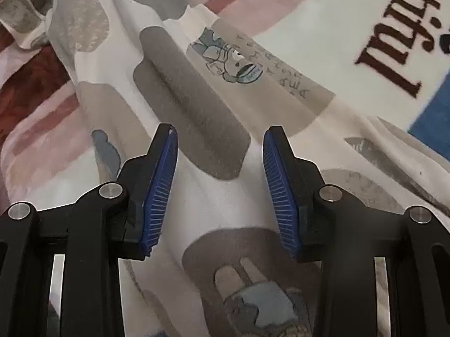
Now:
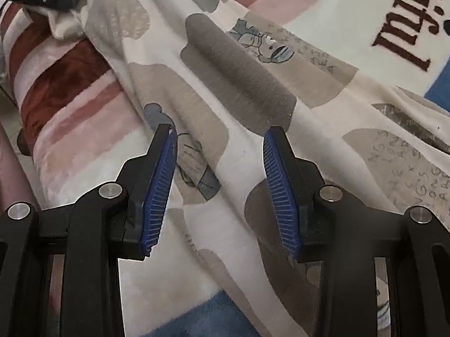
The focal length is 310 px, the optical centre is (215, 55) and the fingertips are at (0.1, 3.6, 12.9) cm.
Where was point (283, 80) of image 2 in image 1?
[246, 104]
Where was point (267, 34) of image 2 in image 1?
[234, 48]
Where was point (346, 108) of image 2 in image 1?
[316, 143]
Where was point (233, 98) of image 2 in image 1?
[184, 130]
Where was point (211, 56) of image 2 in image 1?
[164, 78]
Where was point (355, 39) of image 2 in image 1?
[337, 54]
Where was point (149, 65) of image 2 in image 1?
[99, 84]
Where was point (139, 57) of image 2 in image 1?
[90, 75]
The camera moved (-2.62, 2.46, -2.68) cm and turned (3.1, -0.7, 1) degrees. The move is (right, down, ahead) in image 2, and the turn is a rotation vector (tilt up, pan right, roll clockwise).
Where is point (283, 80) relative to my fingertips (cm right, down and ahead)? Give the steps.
In image 1: (246, 104)
Lens distortion: small
Corrected for the turn = (246, 104) rotated by (-3.1, 0.7, -1) degrees = (251, 121)
Shift in y = 121 - 80 = 41 px
Pixels from centre = 121 - 55 = 66 px
Depth = (focal length × move down - pixels from centre × move ahead) / shift = (310 × 2.46 - 66 × (-2.68)) / 41 = (762.6 - (-176.88)) / 41 = 939.48 / 41 = 22.9 cm
Right of the camera = (x - centre x) × depth / focal length = (283 - 215) × 22.9 / 310 = 5.0 cm
Down from the camera = (y - centre y) × depth / focal length = (80 - 55) × 22.9 / 310 = 1.8 cm
From the fingertips = (right, down, depth) - fingertips = (5.0, 1.8, 22.9) - (0.1, 3.6, 12.9) = (4.9, -1.8, 10.0) cm
Would closing now pinch that exact spot? no
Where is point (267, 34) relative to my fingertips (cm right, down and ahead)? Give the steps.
In image 1: (234, 48)
Lens distortion: small
Corrected for the turn = (234, 48) rotated by (-3.1, 0.7, -1) degrees = (238, 64)
Shift in y = 64 - 34 = 30 px
Pixels from centre = 64 - 55 = 9 px
Depth = (focal length × move down - pixels from centre × move ahead) / shift = (310 × 2.46 - 9 × (-2.68)) / 30 = (762.6 - (-24.12)) / 30 = 786.72 / 30 = 26.2 cm
Right of the camera = (x - centre x) × depth / focal length = (267 - 215) × 26.2 / 310 = 4.4 cm
Down from the camera = (y - centre y) × depth / focal length = (34 - 55) × 26.2 / 310 = -1.8 cm
From the fingertips = (right, down, depth) - fingertips = (4.4, -1.8, 26.2) - (0.1, 3.6, 12.9) = (4.3, -5.4, 13.3) cm
Would closing now pinch that exact spot? no
